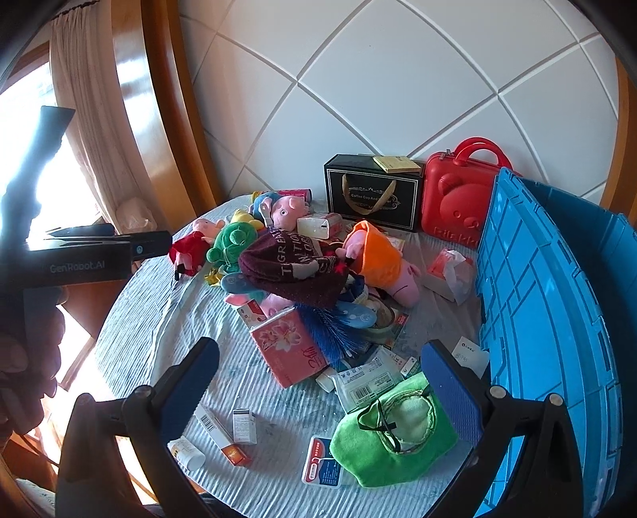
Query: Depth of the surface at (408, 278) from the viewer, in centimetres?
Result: About 47.8 centimetres
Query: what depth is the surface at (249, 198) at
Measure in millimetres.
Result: About 939 millimetres
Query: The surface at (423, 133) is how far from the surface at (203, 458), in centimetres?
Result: About 93.0 centimetres
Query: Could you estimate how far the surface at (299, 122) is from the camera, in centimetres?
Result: About 71.7 centimetres
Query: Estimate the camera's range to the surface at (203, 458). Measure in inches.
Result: About 11.8 inches
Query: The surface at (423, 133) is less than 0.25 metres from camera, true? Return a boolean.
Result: False
